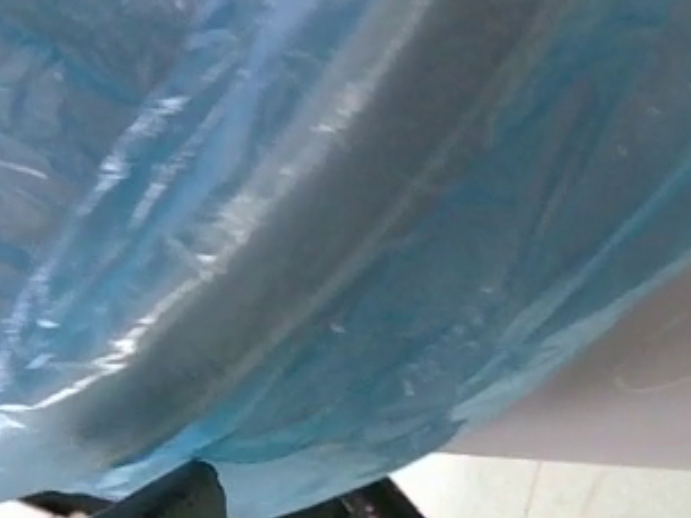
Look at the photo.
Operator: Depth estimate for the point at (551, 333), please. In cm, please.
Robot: Estimated at 12.0 centimetres.
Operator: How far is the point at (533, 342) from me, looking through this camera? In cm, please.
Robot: Looks like 12.0 centimetres.
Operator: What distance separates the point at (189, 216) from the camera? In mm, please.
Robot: 106 millimetres.
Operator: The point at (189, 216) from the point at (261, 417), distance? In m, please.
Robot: Straight line: 0.034 metres.
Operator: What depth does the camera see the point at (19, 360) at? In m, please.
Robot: 0.125 metres from the camera.
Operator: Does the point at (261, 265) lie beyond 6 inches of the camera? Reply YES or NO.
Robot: NO.
